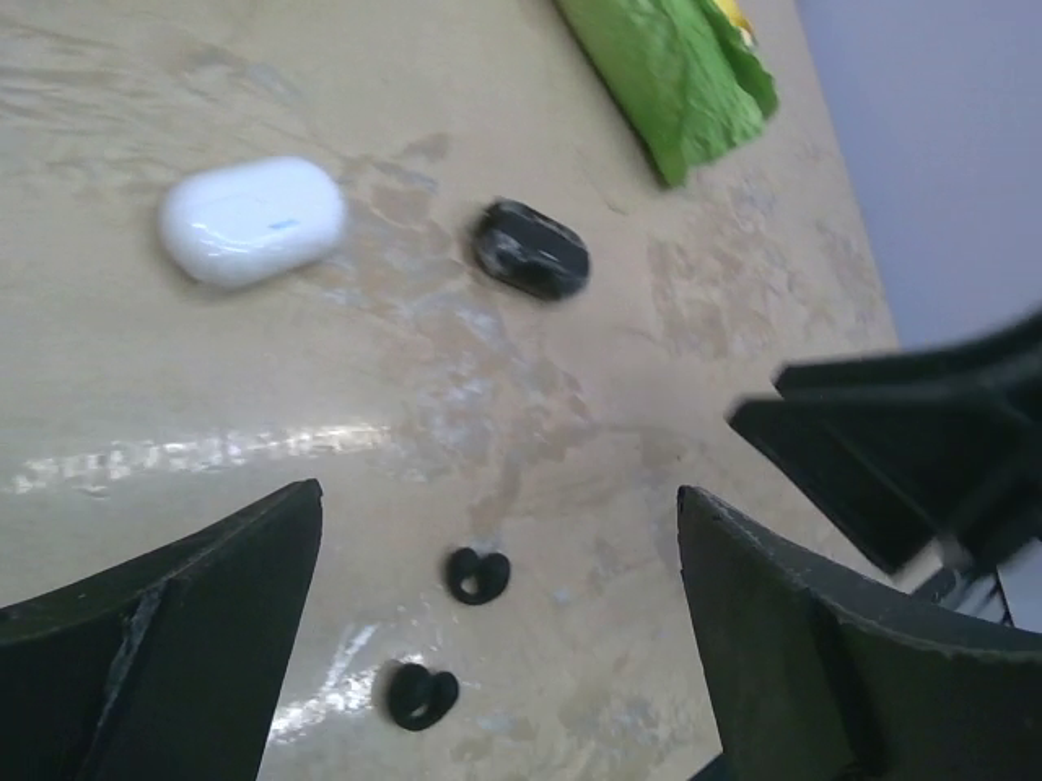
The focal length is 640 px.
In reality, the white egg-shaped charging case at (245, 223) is 3.9cm wide.
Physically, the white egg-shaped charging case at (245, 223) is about 6.6cm in length.
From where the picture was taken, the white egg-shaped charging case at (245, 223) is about 21.2cm away.
